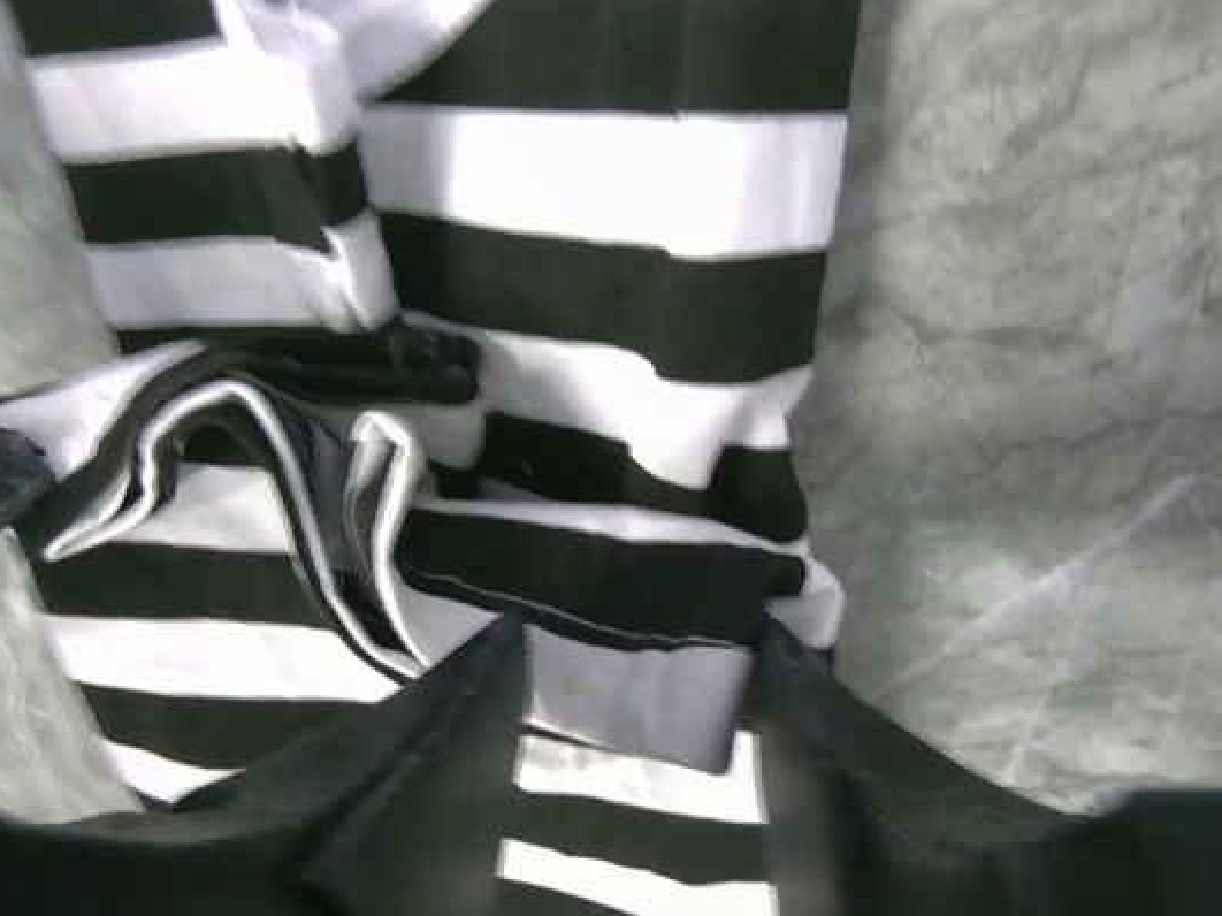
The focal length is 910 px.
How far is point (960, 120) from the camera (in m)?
0.138
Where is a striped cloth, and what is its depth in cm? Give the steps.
Location: (341, 182)
Opposite edges: (48, 461), (798, 484)
Size in pixels = √((798 - 48)² + (484 - 461)²) = 750 px
Actual size ≈ 13.9 cm
Distance = focal length · actual size / size in pixels = 910 · 13.9 / 750 = 16.9 cm
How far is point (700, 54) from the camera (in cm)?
12.8
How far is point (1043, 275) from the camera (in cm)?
14.3
